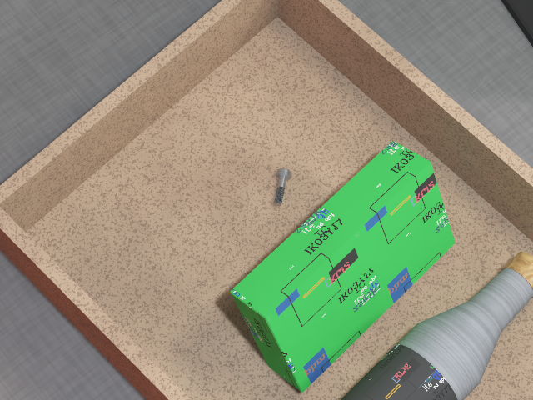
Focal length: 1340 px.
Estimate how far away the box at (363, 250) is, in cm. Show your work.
True size ~ 17.0 cm
Opposite edges: (259, 348), (436, 183)
Size in pixels = sqrt((436 - 259)**2 + (348 - 183)**2) = 242 px
Distance = focal length * true size / size in pixels = 1340 * 17.0 / 242 = 94.1 cm
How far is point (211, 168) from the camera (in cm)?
102.9
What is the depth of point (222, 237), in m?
1.007
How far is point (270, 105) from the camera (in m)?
1.052
